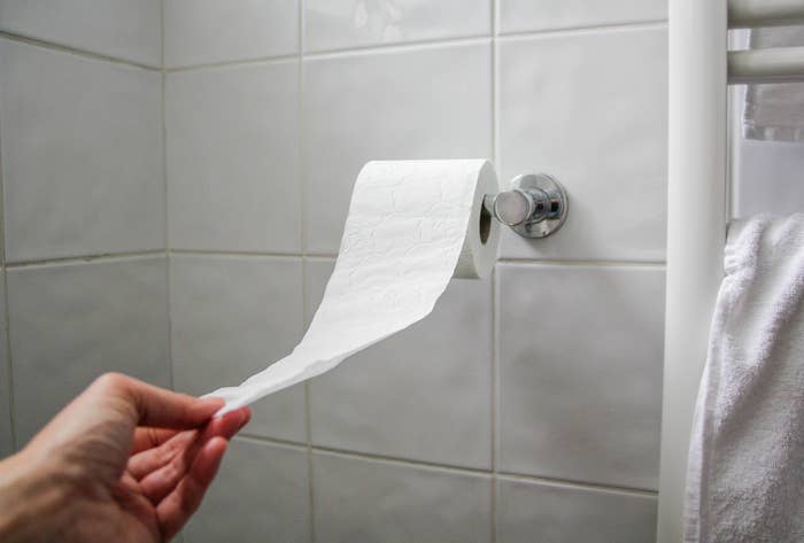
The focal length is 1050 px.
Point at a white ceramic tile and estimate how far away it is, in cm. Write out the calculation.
Location: (590, 138)
Opposite edges: (574, 35), (609, 257)
Span in pixels = sqrt((609 - 574)^2 + (257 - 35)^2) = 225 px
True span: about 19.3 cm
Depth = focal length * true span / span in pixels = 1050 * 19.3 / 225 = 90.1 cm
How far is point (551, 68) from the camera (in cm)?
90.7
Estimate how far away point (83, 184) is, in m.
0.986
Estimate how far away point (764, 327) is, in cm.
71.1
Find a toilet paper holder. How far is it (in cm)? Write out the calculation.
Location: (530, 206)
Opposite edges: (484, 207), (569, 203)
Span in pixels = sqrt((569 - 484)^2 + (207 - 203)^2) = 85 px
True span: about 7.2 cm
Depth = focal length * true span / span in pixels = 1050 * 7.2 / 85 = 88.9 cm
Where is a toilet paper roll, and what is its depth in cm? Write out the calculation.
Location: (389, 263)
Opposite edges: (224, 412), (486, 162)
Span in pixels = sqrt((486 - 224)^2 + (412 - 162)^2) = 362 px
True span: about 28.6 cm
Depth = focal length * true span / span in pixels = 1050 * 28.6 / 362 = 83.0 cm
